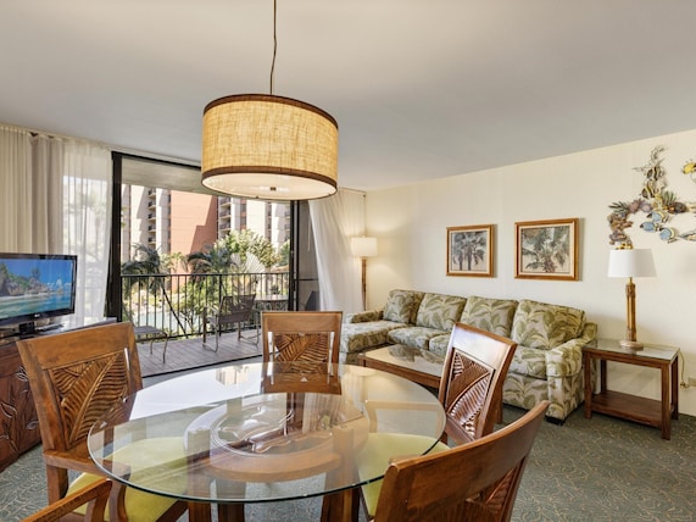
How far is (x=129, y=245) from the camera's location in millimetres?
6557

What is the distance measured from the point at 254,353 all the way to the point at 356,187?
2694 mm

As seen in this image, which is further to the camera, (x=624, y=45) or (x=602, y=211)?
(x=602, y=211)

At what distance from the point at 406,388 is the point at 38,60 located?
2655mm

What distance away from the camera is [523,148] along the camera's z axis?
355cm

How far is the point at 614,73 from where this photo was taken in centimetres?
216

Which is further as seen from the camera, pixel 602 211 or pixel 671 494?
pixel 602 211

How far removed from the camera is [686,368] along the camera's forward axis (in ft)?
10.2

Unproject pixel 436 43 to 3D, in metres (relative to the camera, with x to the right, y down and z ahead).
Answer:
(0.44, -1.08, 1.87)

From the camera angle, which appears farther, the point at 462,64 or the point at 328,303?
the point at 328,303

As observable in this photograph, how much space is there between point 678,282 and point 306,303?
13.3ft

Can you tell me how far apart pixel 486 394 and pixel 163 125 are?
297 cm

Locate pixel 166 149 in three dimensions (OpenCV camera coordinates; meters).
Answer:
(-1.75, -1.08, 3.64)

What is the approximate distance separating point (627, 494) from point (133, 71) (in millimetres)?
3634

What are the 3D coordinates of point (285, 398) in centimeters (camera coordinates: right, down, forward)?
(-30, 67, 185)

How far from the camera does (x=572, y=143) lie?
339 cm

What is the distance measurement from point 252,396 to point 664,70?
112 inches

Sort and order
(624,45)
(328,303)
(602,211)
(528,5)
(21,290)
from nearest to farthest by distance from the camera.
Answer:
1. (528,5)
2. (624,45)
3. (21,290)
4. (602,211)
5. (328,303)

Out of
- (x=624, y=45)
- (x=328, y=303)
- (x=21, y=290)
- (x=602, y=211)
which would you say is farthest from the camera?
(x=328, y=303)

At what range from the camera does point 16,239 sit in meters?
3.05

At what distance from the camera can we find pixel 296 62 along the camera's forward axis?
2.06 m

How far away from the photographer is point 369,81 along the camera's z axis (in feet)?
7.41

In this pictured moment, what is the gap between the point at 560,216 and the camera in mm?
3797
